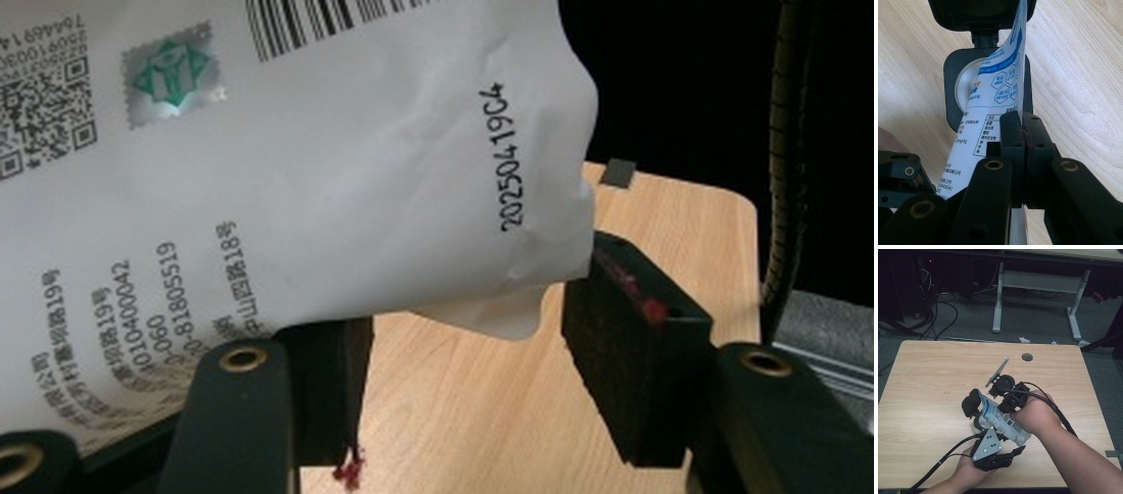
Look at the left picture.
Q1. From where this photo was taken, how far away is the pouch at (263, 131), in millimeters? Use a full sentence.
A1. From the viewpoint of this photo, the pouch at (263, 131) is 81 mm away.

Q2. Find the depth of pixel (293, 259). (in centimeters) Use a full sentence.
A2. Pixel (293, 259) sits 7.3 cm from the camera.

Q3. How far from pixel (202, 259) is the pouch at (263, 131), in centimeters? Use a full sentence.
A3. A straight line from the pouch at (263, 131) to pixel (202, 259) would be 2.2 cm long.

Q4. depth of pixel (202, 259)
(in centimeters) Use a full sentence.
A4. In this image, the depth of pixel (202, 259) is roughly 7.5 cm.

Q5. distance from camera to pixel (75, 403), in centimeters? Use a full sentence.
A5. The depth of pixel (75, 403) is 7.2 cm.

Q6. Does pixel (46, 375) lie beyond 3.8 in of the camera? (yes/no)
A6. no

